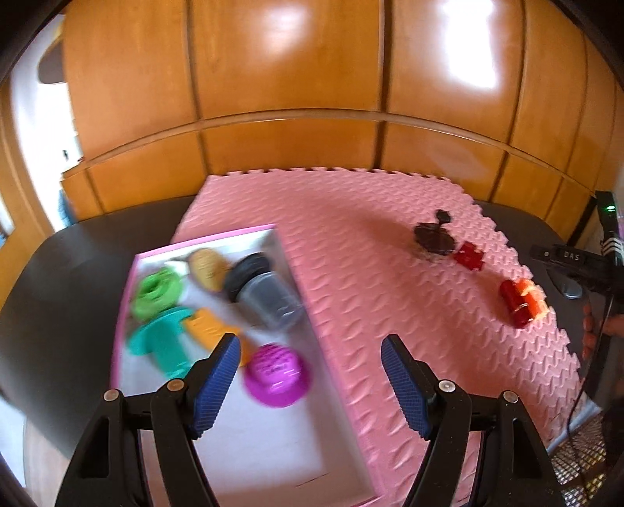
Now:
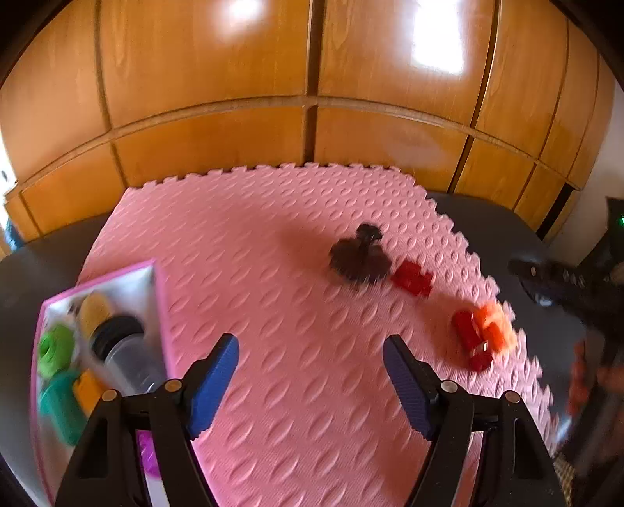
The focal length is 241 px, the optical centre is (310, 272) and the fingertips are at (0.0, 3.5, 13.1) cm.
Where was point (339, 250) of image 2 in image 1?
[420, 229]
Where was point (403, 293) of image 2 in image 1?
[463, 267]
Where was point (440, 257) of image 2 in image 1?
[487, 246]
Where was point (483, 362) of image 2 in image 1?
[524, 317]
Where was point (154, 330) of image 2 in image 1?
[285, 273]
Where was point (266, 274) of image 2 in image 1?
[365, 245]
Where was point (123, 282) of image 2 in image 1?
[238, 240]
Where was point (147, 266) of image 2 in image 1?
[266, 229]
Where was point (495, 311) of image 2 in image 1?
[529, 285]
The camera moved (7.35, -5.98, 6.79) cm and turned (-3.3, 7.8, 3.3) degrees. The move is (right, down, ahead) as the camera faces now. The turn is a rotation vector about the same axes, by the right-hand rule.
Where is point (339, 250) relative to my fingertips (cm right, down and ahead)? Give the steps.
Match in image 1: (420, 229)
Lens distortion: too large to triangulate
Depth ≈ 24.0 cm
Right of the camera = (x - centre x) * depth / focal length = (339 - 310) * 24.0 / 241 = 2.9 cm
Down from the camera = (y - centre y) * depth / focal length = (250 - 272) * 24.0 / 241 = -2.2 cm
From the fingertips = (right, down, depth) - fingertips = (2.9, -2.2, 24.0) - (0.0, 3.5, 13.1) = (2.9, -5.7, 10.9) cm
Is that point where the fingertips would close? no
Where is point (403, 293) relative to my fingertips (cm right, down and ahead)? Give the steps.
Match in image 1: (463, 267)
Lens distortion: too large to triangulate
Depth ≈ 25.4 cm
Right of the camera ≈ 10.4 cm
Down from the camera ≈ 2.3 cm
From the fingertips = (right, down, depth) - fingertips = (10.4, 2.3, 25.4) - (0.0, 3.5, 13.1) = (10.4, -1.2, 12.3) cm
Is that point where the fingertips would close? no
